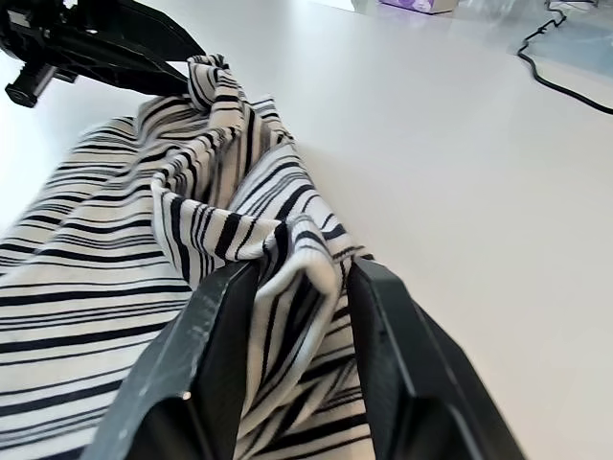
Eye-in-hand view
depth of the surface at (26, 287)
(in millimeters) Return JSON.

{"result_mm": 140}

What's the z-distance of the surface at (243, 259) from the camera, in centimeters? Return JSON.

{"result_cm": 9.4}

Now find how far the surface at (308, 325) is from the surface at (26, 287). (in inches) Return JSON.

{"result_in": 5.7}

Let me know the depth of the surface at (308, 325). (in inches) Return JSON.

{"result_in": 3.4}

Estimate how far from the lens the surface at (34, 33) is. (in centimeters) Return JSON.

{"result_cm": 18.5}

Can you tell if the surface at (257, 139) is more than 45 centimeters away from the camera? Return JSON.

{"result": false}

